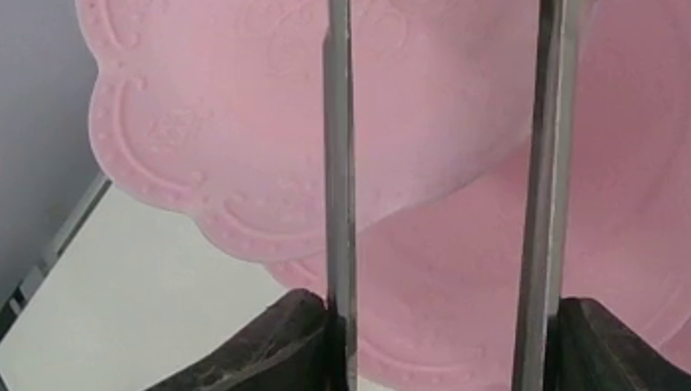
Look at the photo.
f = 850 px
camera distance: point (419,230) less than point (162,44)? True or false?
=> False
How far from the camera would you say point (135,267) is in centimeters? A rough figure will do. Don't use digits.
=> Fifty-four centimetres
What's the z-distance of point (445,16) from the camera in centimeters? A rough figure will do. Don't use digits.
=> Nineteen centimetres
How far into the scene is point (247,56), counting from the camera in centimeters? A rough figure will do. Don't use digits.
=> Twenty-two centimetres
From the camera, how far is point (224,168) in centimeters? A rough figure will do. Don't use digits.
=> Twenty-one centimetres
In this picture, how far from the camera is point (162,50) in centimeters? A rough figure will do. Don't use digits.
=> Twenty-three centimetres
